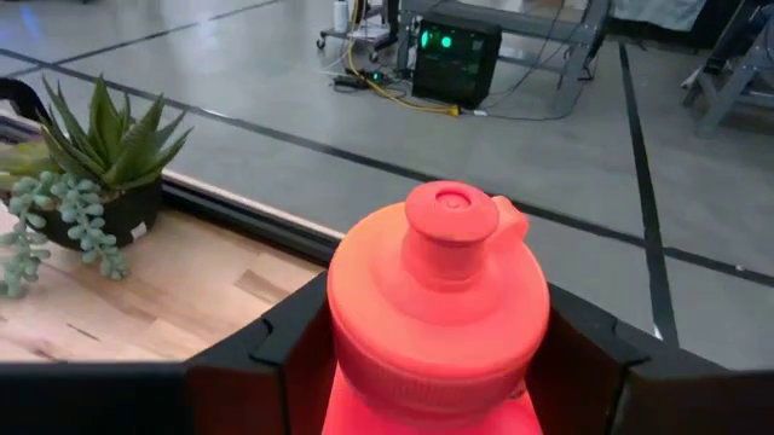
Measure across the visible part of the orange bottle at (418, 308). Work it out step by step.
Physical size ≈ 4.3 cm
Edges: (329, 305), (548, 314)
Apparent size = √((548 − 329)² + (314 − 305)²) = 219 px
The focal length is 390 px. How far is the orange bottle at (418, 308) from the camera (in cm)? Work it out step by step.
Distance = focal length × physical size ÷ apparent size = 390 × 4.3 ÷ 219 = 7.7 cm
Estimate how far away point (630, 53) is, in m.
4.070
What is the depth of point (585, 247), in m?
1.727
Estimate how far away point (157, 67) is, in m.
2.850
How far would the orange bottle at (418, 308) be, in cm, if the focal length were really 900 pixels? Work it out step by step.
Distance = focal length × physical size ÷ apparent size = 900 × 4.3 ÷ 219 = 17.7 cm
